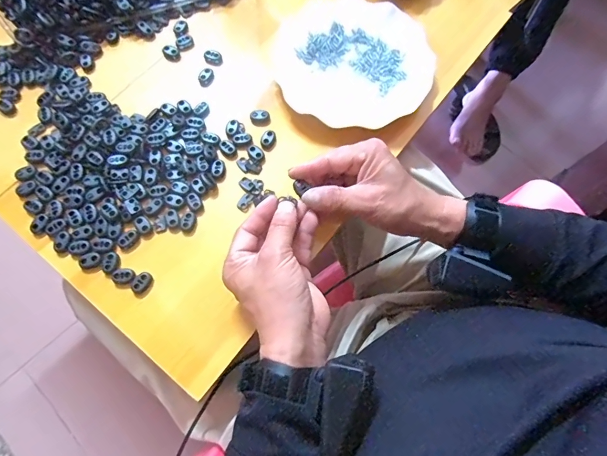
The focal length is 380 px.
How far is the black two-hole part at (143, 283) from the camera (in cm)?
36.4
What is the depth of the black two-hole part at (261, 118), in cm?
43.2
